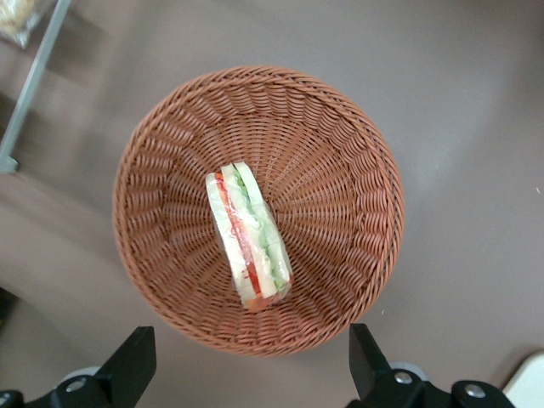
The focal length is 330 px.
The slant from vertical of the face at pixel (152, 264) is 27 degrees.
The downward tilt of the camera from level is 83 degrees.
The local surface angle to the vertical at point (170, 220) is 82 degrees.
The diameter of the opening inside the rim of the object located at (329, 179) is 27.4cm.
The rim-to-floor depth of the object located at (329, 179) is 4.4cm.
